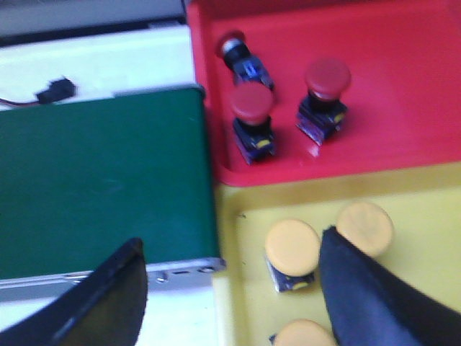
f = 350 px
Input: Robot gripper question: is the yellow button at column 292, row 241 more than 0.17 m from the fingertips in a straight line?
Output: No.
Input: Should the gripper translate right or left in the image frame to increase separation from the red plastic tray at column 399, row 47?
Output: Left.
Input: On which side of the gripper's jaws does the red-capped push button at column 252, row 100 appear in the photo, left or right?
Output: Right.
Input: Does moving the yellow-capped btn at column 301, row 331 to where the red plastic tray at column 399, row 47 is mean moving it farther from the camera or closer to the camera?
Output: Farther.
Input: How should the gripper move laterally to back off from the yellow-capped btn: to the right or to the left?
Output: Left.
